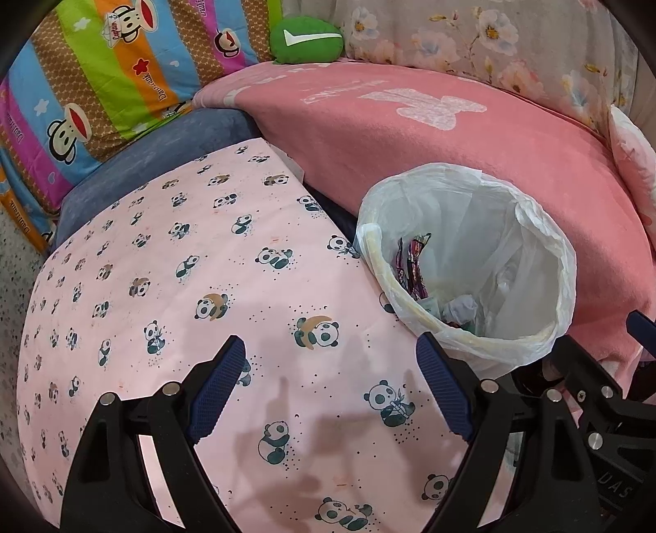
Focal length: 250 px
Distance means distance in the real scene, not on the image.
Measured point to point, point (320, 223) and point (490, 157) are 263 mm apart.
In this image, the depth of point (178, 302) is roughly 218 mm.
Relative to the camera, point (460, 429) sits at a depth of 61 mm.
